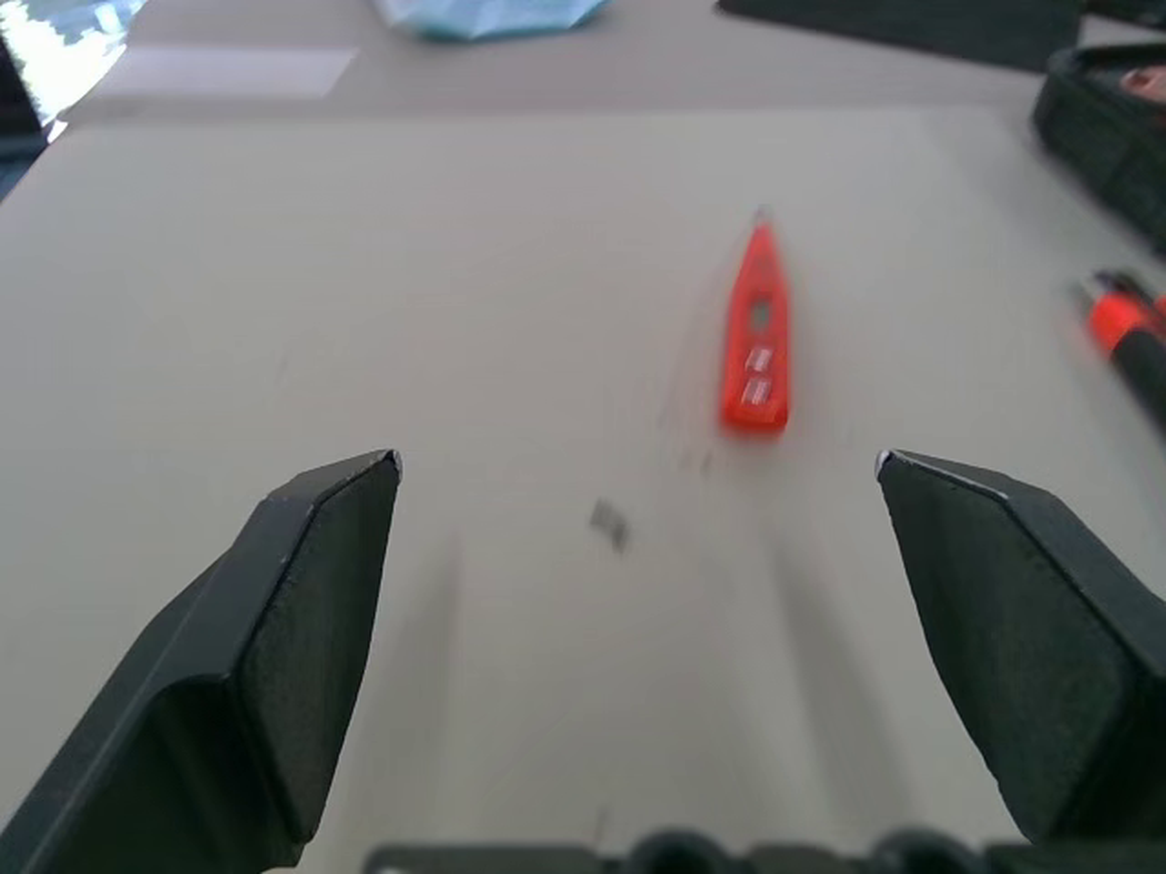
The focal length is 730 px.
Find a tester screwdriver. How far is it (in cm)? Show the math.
Pixel: (753, 337)
Opposite edges: (726, 324), (789, 324)
Size in pixels = 789 − 726 = 63 px
Actual size ≈ 1.8 cm
Depth = focal length × actual size ÷ size in pixels = 730 × 1.8 ÷ 63 = 20.9 cm
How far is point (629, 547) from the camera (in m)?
0.165
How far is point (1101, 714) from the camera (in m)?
0.061
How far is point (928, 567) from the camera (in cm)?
9.1
